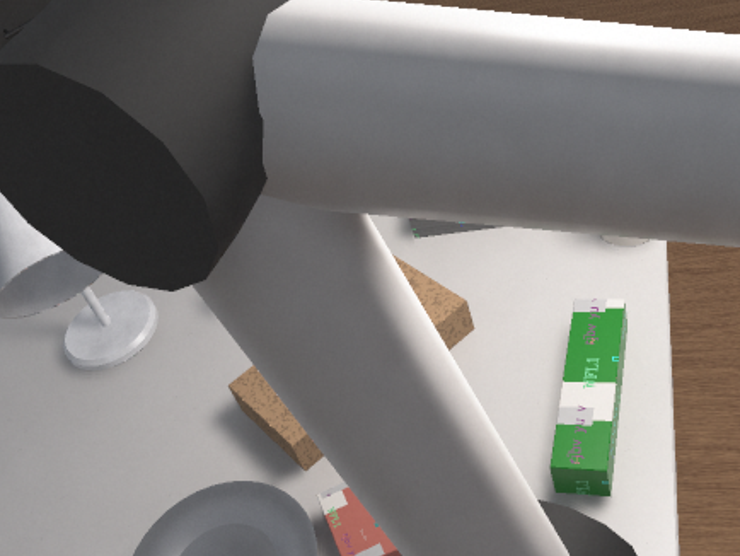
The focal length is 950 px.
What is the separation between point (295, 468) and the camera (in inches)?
35.25

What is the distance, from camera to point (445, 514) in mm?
472

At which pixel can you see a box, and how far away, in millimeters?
(590, 398), 818 millimeters

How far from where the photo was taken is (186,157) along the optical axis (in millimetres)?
306

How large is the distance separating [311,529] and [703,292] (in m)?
1.19

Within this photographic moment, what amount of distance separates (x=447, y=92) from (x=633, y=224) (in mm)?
91

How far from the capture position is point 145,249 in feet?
1.15

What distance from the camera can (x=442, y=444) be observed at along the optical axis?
452 mm

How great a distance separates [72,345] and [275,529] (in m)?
0.38

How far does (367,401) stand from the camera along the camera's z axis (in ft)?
1.39

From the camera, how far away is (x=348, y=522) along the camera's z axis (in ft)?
2.64

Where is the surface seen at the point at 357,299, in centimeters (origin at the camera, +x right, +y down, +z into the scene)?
(-0.5, 0.9, 39.9)

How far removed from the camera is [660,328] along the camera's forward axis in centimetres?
90.2

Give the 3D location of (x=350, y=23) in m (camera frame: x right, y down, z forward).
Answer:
(-0.007, -0.091, 0.342)
